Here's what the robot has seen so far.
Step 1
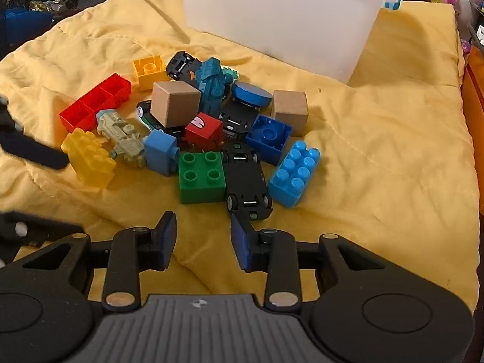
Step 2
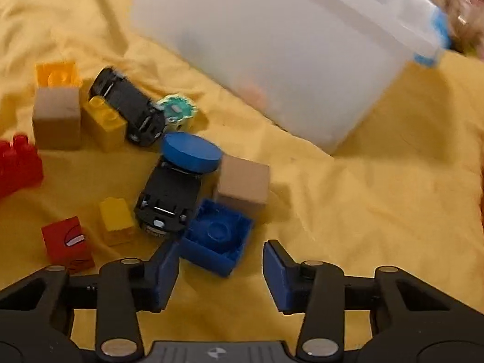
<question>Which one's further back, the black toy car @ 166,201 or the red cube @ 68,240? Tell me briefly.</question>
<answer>The black toy car.</answer>
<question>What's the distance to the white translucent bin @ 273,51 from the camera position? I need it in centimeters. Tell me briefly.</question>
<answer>24 cm or so.</answer>
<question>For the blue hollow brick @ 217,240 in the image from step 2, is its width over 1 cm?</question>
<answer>Yes</answer>
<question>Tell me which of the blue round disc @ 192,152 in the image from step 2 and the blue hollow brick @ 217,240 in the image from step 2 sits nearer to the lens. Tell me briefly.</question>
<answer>Should be the blue hollow brick.</answer>
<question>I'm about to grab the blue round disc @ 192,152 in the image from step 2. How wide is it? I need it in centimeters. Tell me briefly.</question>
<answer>Close to 4 cm.</answer>
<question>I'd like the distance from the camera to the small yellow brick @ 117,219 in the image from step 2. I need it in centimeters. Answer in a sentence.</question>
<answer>I'd say 16 cm.</answer>
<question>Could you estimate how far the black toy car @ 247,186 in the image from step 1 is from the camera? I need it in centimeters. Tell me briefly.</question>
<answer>Around 18 cm.</answer>
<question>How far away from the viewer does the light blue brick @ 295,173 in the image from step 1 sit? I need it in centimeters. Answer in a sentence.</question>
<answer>The light blue brick @ 295,173 in the image from step 1 sits about 19 cm away.</answer>
